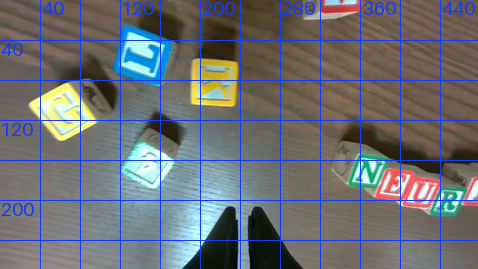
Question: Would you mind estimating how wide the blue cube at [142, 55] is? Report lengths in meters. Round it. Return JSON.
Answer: {"answer_m": 0.03}

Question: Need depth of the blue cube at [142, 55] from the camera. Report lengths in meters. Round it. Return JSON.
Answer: {"answer_m": 0.15}

